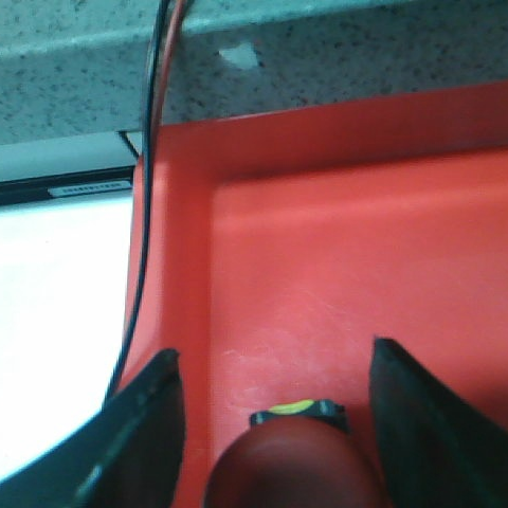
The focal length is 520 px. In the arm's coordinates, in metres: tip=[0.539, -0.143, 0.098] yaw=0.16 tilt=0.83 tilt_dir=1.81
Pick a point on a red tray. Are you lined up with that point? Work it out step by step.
Red tray: pixel (404, 217)
Spot straight below the gripper: (299, 418)
Gap right in the image ≈ 0.044 m
Gap up in the image ≈ 0.080 m
Image right, in the arm's axes = (cos(yaw), sin(yaw)) = (cos(0.16), sin(0.16)) = (0.987, 0.159)
Image up, in the arm's axes = (-sin(yaw), cos(yaw)) = (-0.159, 0.987)
Move = gap right · image right + gap up · image up = 0.044 · (0.987, 0.159) + 0.080 · (-0.159, 0.987) = (0.031, 0.086) m
Goal = tip + move = (0.539, -0.143) + (0.031, 0.086) = (0.570, -0.057) m
Length of the move = √(0.031² + 0.086²) = 0.091 m
Lined up (within 0.02 m)? 0.091 ≥ 0.02, so no
